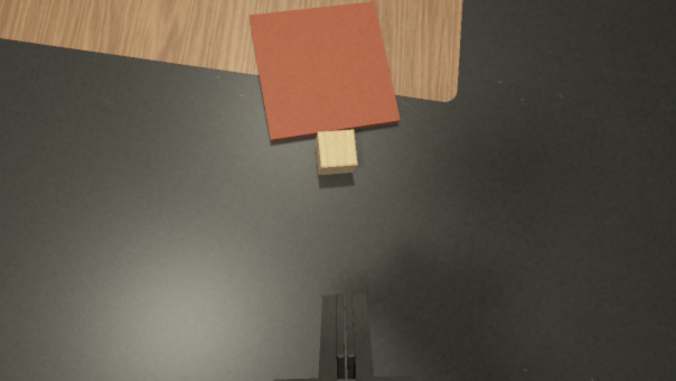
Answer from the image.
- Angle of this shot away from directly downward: 12 degrees
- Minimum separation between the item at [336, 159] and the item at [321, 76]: 0.5 centimeters
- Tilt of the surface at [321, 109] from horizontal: 0 degrees
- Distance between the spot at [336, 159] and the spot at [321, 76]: 7.0 centimeters
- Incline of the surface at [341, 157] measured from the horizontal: 0 degrees
